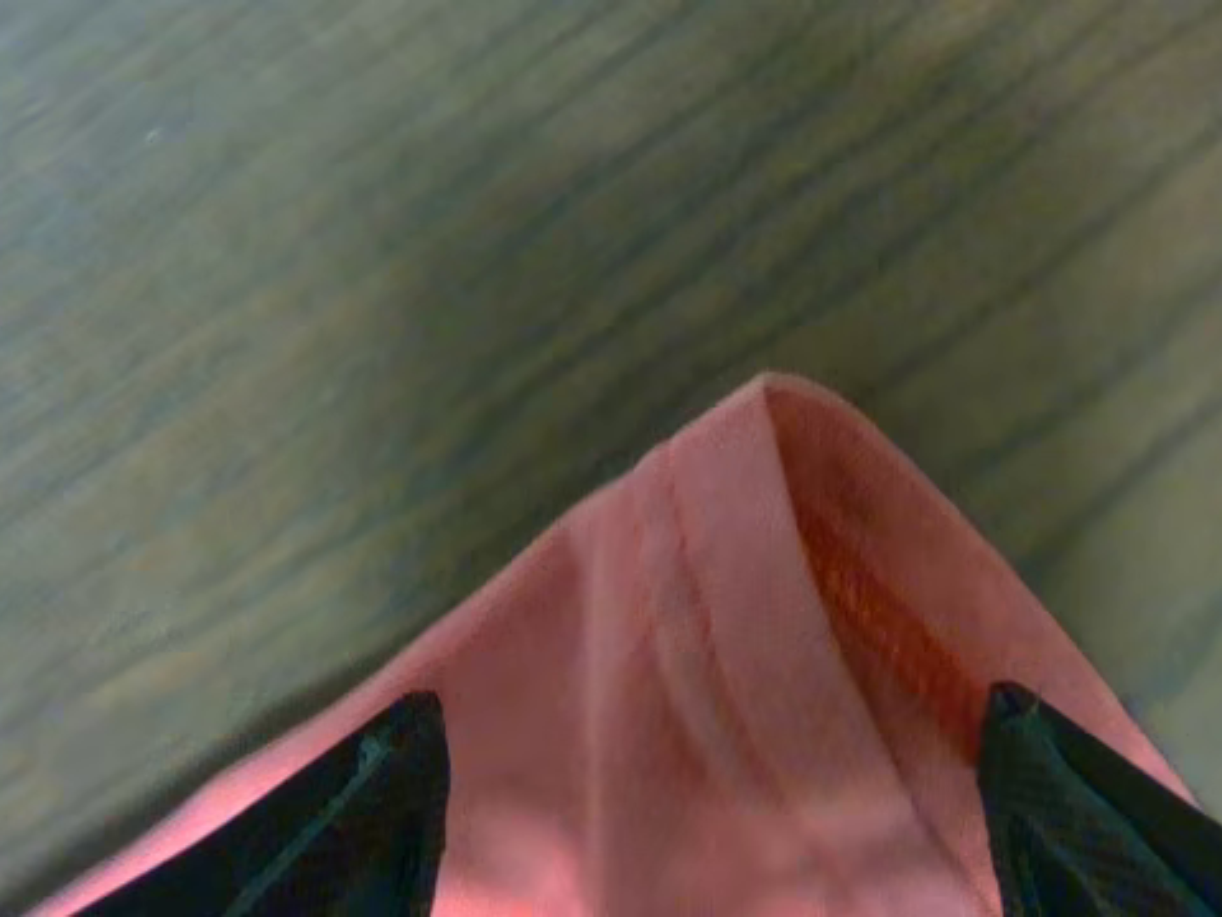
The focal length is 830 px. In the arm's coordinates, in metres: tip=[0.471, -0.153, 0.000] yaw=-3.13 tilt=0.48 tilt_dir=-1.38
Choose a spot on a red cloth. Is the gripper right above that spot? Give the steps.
Red cloth: at (711, 673)
Where the gripper would land: (712, 739)
Error right in the image ≈ 0.000 m
Error up in the image ≈ 0.008 m
Image right, in the arm's axes = (cos(yaw), sin(yaw)) = (cos(-3.13), sin(-3.13)) = (-1.000, -0.012)
Image up, in the arm's axes = (-sin(yaw), cos(yaw)) = (0.012, -1.000)
Move = error right × image right + error up × image up = 0.000 × (-1.000, -0.012) + 0.008 × (0.012, -1.000) = (0.000, -0.008) m
Goal = tip + move = (0.471, -0.153) + (0.000, -0.008) = (0.471, -0.161) m
Distance to move = √(0.000² + (-0.008)²) = 0.008 m
Lined up (within 0.02 m)? 0.008 < 0.02, so yes
